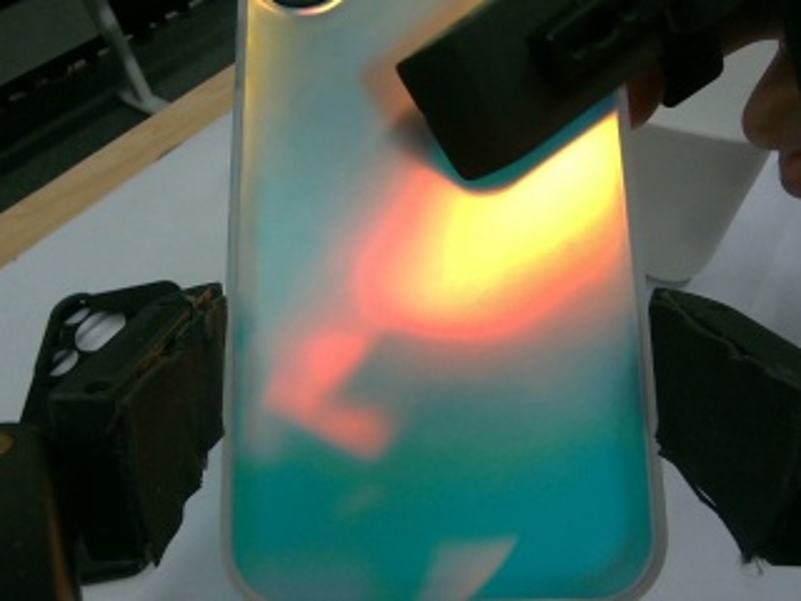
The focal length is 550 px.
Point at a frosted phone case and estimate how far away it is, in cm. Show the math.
Location: (444, 472)
Edge pixels: (234, 299), (634, 299)
Size in the image = 634 - 234 = 400 px
Actual size ≈ 6.9 cm
Depth = focal length · actual size / size in the image = 550 · 6.9 / 400 = 9.5 cm
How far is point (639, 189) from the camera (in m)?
0.249
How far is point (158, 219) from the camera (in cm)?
37.6
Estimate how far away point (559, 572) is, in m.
0.087
